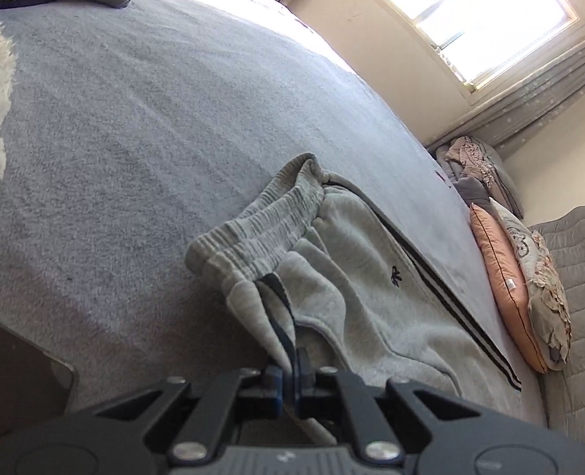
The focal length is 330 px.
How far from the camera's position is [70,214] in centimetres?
17.1

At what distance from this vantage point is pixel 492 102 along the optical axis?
1948 mm

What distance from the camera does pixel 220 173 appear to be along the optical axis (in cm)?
29.5

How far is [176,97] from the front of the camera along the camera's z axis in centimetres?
31.9

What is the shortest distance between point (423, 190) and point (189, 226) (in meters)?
0.809

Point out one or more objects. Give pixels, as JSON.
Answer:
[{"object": "elastic waistband", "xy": [261, 227]}]

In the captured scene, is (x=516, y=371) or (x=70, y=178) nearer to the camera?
(x=70, y=178)

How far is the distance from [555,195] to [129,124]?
240.1cm

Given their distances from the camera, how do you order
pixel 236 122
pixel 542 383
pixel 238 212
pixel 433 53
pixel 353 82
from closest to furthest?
pixel 238 212, pixel 236 122, pixel 542 383, pixel 353 82, pixel 433 53

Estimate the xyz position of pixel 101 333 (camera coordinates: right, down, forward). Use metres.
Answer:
(-0.102, 0.049, 0.149)

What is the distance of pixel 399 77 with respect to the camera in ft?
7.188

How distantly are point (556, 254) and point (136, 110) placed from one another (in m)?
1.745

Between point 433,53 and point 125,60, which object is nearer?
point 125,60

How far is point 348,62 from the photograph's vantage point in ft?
7.357

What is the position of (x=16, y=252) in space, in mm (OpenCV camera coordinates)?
(-151, 2, 134)

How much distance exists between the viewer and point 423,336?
1.267 feet

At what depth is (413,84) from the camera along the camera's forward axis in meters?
2.182

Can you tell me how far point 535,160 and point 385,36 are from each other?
1477mm
